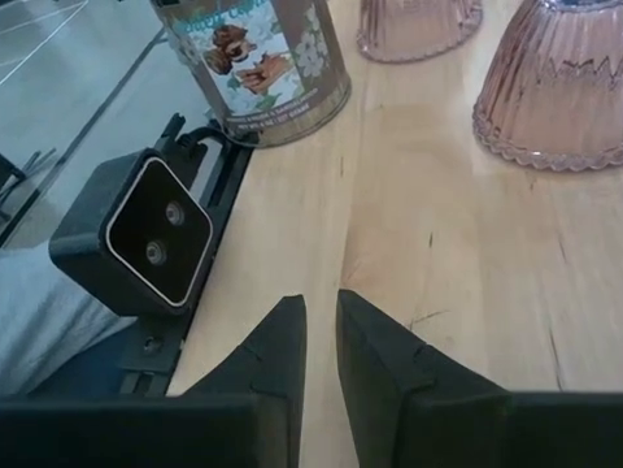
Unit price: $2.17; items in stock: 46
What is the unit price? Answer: The unit price is $2.17.
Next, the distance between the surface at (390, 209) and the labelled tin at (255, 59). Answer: 9.0 centimetres
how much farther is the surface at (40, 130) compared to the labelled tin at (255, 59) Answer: 215.1 centimetres
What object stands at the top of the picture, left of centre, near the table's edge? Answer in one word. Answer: Tin
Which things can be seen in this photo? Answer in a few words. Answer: Labelled tin, pink ribbed glassware, black camera-like device, wooden table, dark gripper jaws
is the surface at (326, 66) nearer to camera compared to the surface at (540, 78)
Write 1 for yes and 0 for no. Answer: 0
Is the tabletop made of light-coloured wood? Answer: Yes, the tabletop is light-coloured wood.
